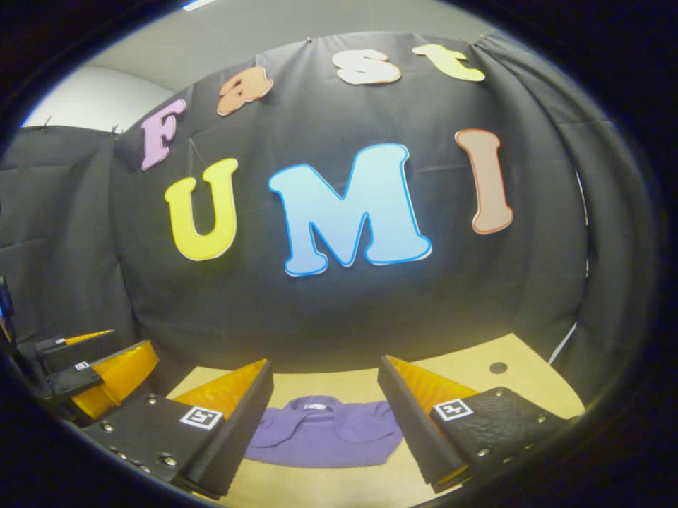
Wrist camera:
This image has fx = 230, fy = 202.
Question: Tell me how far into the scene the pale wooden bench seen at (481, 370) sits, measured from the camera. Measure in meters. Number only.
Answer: 0.496

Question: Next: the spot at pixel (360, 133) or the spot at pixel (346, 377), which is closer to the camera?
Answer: spot at pixel (360, 133)

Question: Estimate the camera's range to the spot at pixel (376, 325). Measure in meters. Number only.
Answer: 0.591

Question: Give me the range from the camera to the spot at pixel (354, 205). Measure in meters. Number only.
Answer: 0.543

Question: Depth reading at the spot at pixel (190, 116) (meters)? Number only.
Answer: 0.538

